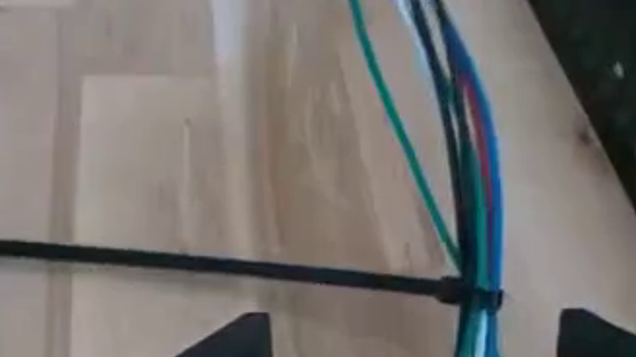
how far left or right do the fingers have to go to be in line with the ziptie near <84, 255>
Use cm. 8.5 cm left
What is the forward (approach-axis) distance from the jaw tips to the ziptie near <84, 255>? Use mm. 61 mm
